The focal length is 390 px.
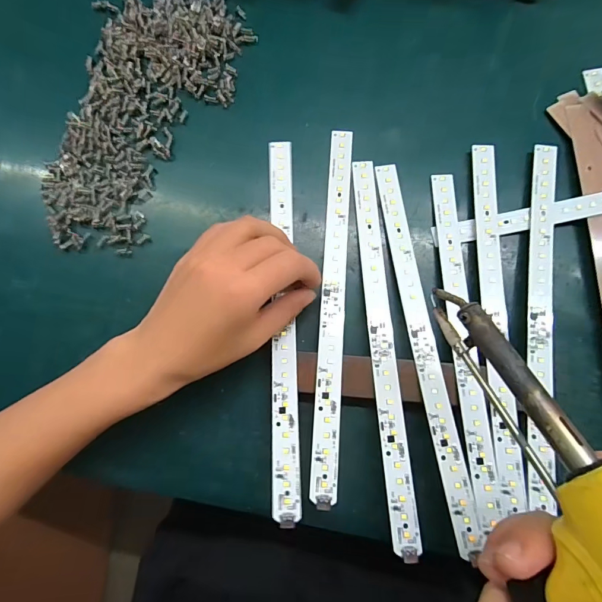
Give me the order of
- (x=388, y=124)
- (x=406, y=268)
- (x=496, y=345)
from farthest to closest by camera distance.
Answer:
1. (x=388, y=124)
2. (x=406, y=268)
3. (x=496, y=345)

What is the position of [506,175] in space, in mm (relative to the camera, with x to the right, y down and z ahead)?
(166, -102, 315)

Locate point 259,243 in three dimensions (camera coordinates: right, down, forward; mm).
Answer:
(-26, -37, 250)

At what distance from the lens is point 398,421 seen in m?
0.263

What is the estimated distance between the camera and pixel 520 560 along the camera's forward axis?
159mm

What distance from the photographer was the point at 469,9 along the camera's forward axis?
1.137 ft

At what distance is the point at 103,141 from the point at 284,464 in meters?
0.295

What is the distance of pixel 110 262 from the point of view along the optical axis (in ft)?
1.032

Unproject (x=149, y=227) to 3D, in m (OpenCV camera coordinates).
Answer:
(-0.123, -0.060, 0.318)

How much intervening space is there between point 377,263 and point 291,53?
206 mm

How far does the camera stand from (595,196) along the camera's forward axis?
0.306 m

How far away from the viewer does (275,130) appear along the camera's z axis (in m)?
0.330

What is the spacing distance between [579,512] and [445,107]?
30.5cm

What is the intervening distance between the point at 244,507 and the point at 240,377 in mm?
91

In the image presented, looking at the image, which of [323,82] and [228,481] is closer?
[228,481]

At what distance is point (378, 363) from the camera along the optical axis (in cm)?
27.7

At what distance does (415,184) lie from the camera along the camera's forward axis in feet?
1.045

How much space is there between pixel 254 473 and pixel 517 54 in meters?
0.408

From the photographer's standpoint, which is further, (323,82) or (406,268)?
(323,82)

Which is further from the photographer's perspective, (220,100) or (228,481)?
(220,100)

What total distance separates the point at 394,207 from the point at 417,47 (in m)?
0.152

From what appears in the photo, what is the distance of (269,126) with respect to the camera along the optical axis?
13.03 inches

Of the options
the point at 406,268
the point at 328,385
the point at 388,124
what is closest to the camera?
the point at 328,385
